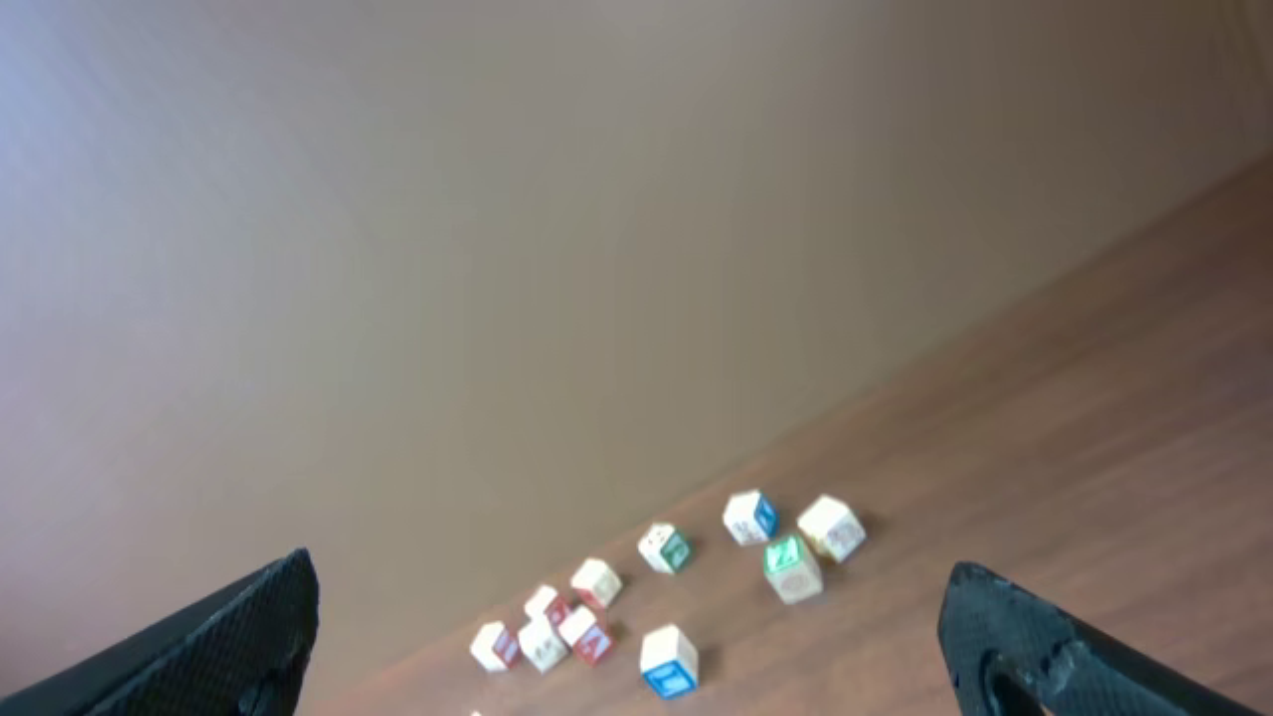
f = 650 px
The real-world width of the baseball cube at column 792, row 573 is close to 3.5 cm.
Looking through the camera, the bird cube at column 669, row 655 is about 44.8 cm away.
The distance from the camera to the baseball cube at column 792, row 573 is 45.4 cm.
